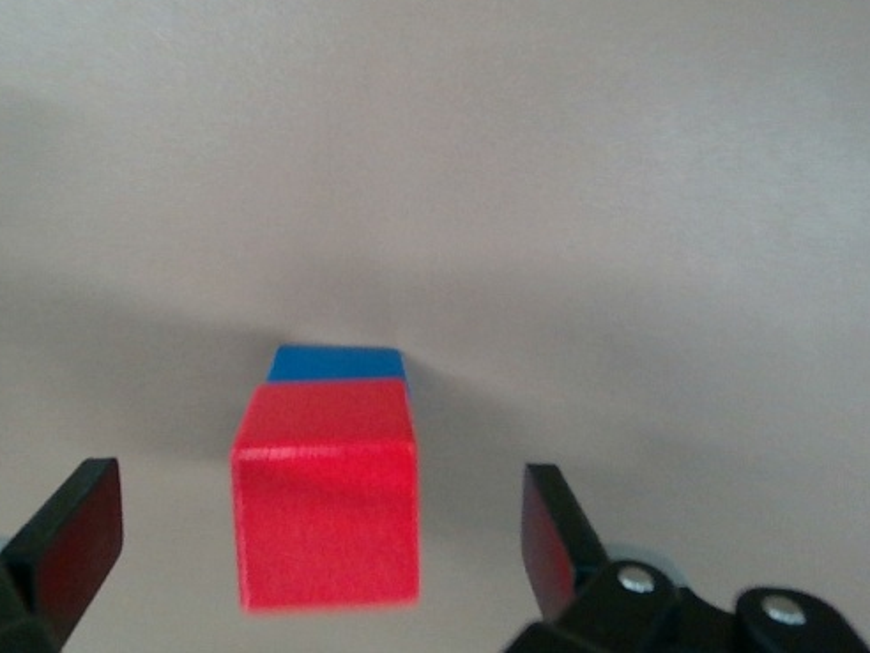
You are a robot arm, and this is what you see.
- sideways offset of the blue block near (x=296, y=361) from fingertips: 17 millimetres to the left.
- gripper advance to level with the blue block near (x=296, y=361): 92 millimetres.
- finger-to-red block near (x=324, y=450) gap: 23 millimetres.
